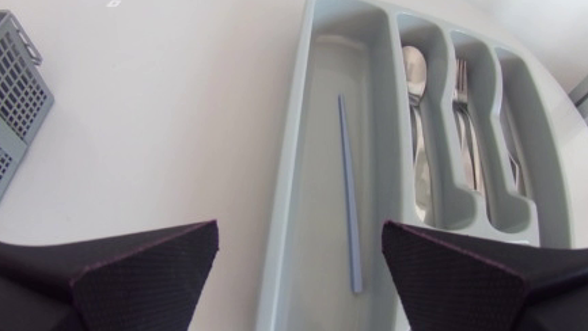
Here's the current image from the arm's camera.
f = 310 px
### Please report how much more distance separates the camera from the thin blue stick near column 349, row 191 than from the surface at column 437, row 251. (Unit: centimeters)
~16.7 cm

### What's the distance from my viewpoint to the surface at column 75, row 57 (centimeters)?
~27.4 cm

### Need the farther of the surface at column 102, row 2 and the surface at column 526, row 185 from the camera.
the surface at column 102, row 2

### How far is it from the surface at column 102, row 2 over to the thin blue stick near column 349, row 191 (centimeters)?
~40.3 cm

